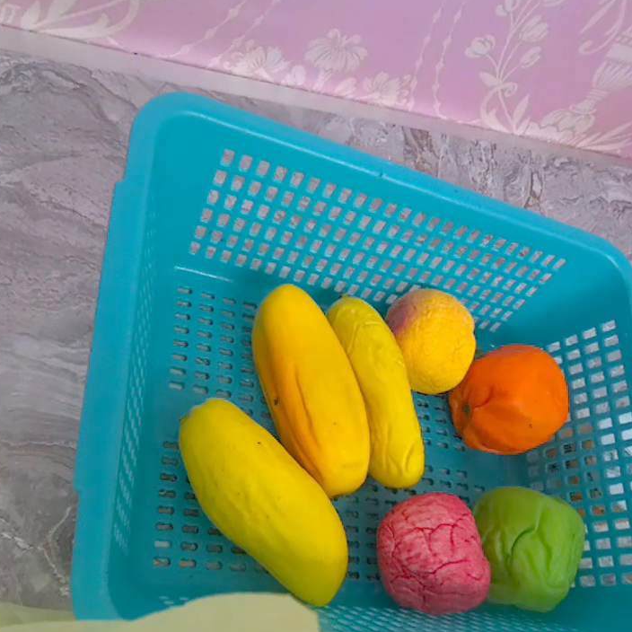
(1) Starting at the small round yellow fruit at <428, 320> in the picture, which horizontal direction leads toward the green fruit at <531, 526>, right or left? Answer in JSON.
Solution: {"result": "right"}
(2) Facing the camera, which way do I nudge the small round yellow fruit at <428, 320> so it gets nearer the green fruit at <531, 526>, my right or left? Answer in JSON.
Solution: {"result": "left"}
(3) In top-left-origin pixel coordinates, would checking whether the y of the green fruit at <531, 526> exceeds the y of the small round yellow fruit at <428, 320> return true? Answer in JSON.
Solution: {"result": "yes"}
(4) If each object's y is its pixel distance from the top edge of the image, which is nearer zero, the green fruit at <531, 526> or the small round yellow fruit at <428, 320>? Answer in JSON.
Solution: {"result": "the small round yellow fruit"}
